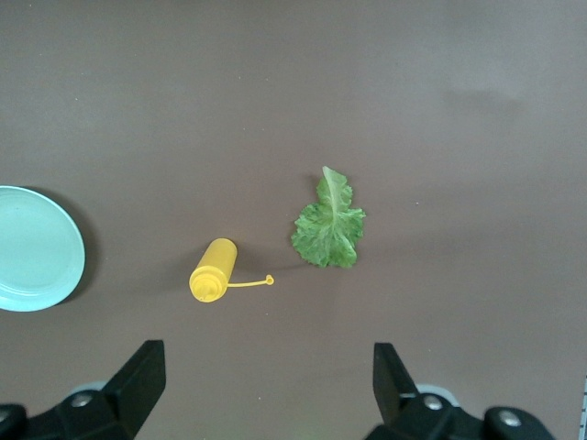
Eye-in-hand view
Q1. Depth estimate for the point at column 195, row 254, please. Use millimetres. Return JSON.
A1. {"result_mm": 579}

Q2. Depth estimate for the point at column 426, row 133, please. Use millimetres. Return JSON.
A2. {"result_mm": 563}

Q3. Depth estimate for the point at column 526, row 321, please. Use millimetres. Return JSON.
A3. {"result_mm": 658}

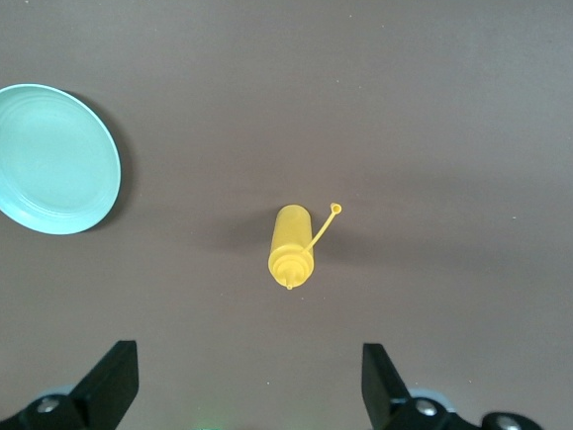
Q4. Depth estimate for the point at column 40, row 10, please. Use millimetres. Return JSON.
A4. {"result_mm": 450}

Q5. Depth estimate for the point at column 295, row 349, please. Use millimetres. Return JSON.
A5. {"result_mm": 609}

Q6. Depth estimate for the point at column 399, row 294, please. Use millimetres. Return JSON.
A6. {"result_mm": 568}

